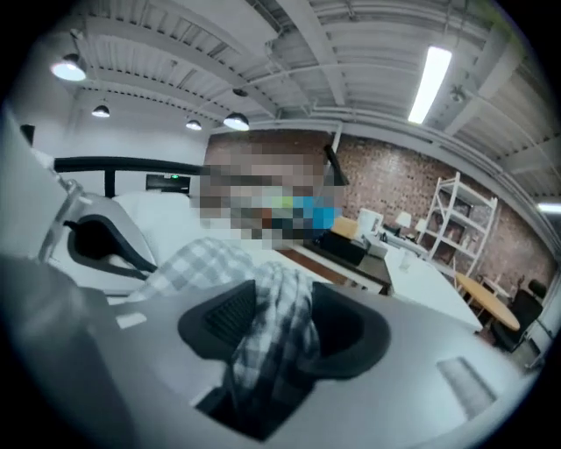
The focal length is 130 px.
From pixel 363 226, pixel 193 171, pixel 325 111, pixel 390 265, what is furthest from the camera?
pixel 325 111

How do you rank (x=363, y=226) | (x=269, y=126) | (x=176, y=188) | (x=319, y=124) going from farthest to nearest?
(x=176, y=188)
(x=269, y=126)
(x=319, y=124)
(x=363, y=226)

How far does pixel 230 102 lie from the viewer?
3.051m

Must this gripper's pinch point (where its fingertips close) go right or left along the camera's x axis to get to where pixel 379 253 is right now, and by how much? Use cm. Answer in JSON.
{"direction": "right", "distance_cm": 56.8}

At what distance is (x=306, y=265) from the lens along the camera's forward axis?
2130 mm

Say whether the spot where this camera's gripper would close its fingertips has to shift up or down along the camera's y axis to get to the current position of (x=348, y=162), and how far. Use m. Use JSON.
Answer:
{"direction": "up", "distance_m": 1.189}

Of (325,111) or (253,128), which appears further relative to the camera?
(253,128)

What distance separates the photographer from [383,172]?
2056 mm

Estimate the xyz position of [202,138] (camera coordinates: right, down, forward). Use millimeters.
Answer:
(-3599, -3690, 4977)

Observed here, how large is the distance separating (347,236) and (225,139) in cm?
568.9

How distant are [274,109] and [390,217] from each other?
12.328ft

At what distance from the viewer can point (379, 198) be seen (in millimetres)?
2157

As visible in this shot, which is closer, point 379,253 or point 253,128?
point 379,253

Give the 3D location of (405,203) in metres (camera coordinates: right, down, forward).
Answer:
(2.246, -0.276, 1.895)

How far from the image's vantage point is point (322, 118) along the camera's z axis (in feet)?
8.237

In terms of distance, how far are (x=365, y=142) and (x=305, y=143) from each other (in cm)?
133.9

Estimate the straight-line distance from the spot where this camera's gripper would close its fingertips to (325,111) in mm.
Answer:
3151

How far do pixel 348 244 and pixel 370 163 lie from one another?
244.7cm

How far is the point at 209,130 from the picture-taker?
496.8 cm

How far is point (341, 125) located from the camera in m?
2.233

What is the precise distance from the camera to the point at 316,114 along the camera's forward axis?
90.38 inches

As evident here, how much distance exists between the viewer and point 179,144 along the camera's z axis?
14.003 feet

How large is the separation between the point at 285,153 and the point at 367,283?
3342 millimetres

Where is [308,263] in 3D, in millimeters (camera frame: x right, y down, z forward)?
(435, 739, 2122)

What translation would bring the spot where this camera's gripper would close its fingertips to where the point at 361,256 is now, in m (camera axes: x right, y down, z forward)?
(0.357, 0.112, 0.416)

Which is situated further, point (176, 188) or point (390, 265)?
point (176, 188)

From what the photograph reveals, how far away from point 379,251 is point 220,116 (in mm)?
5395
